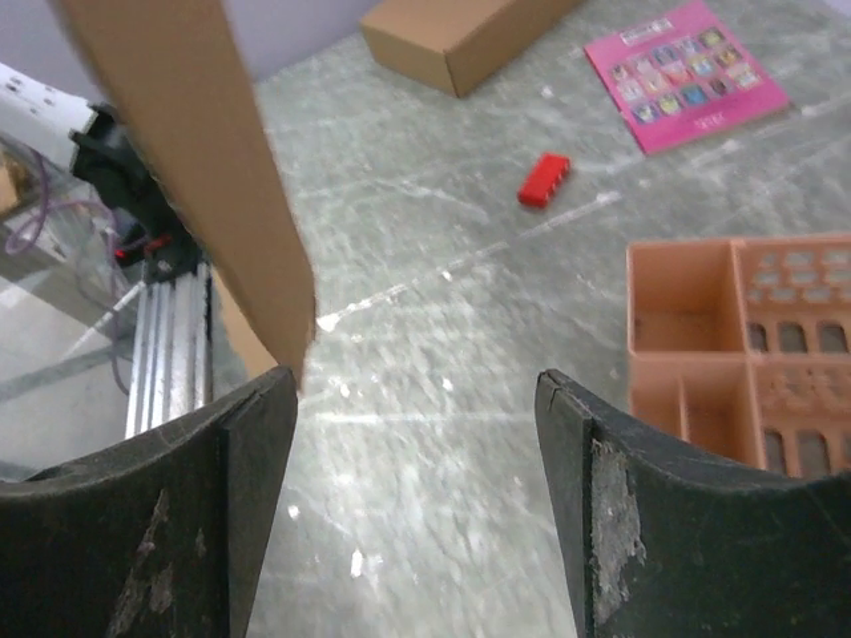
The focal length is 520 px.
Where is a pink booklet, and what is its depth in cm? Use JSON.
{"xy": [681, 79], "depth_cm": 52.4}
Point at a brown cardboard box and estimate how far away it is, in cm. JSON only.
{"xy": [447, 45], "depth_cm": 59.0}
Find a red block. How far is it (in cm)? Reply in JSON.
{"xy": [551, 169], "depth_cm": 50.5}
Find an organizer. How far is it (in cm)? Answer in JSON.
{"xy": [739, 322], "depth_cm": 29.8}
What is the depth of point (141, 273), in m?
0.67
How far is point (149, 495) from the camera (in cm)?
7.4
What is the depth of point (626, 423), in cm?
9.9
